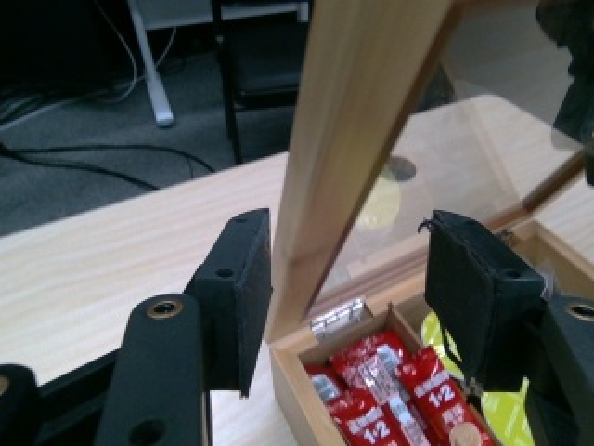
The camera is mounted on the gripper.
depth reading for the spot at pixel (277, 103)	3.6 feet
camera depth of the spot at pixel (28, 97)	6.0 feet
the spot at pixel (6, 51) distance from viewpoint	5.1 feet
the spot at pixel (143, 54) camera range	5.8 feet
